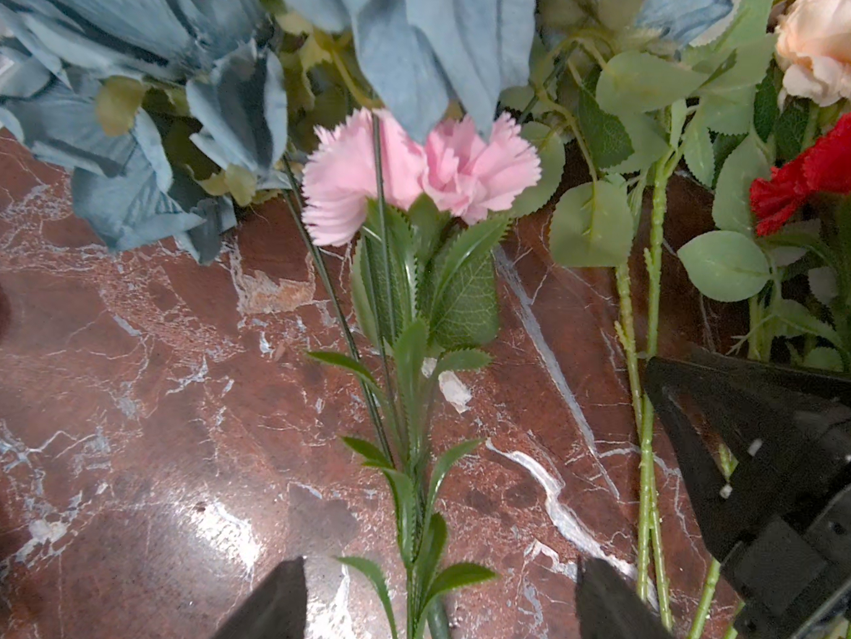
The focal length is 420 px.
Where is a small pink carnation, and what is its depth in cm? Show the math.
Location: (478, 176)
Edges: (431, 199), (520, 130)
Size in pixels = √((520 − 431)² + (199 − 130)²) = 113 px
Real size ≈ 3.2 cm
Distance from the camera = focal length × real size / size in pixels = 420 × 3.2 / 113 = 11.9 cm
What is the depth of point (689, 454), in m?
0.173
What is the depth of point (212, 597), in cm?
18.7
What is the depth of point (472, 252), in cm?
13.8
